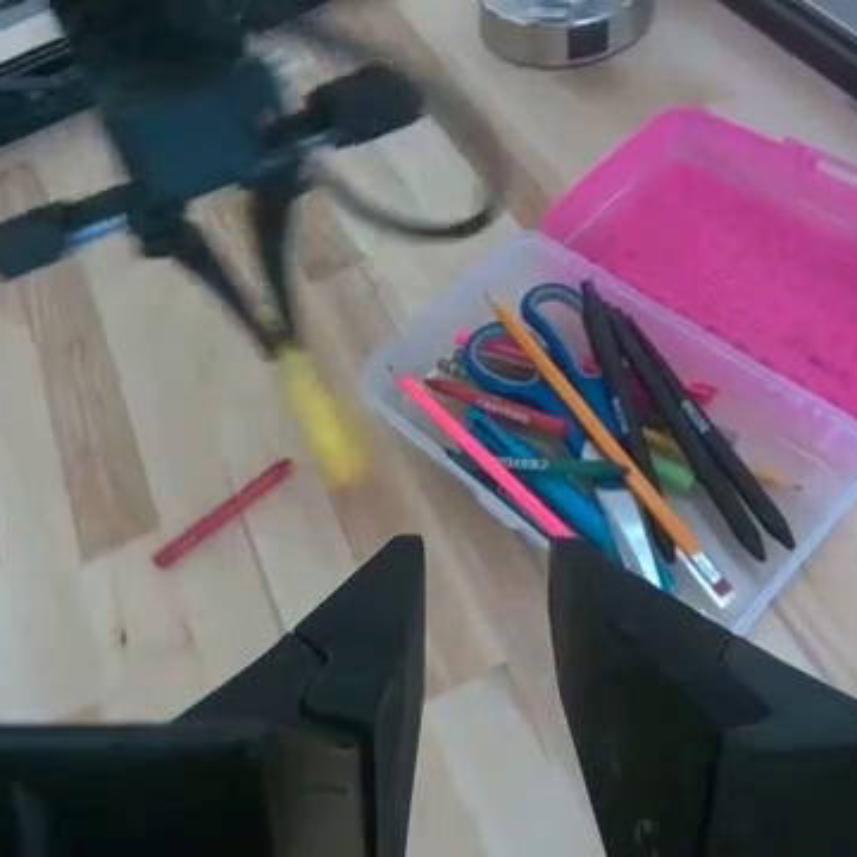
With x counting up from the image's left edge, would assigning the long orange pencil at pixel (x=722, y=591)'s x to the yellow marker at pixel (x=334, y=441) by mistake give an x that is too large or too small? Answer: Too large.
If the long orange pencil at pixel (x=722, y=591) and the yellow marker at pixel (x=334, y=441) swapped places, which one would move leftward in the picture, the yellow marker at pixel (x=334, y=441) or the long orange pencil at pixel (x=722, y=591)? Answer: The long orange pencil.
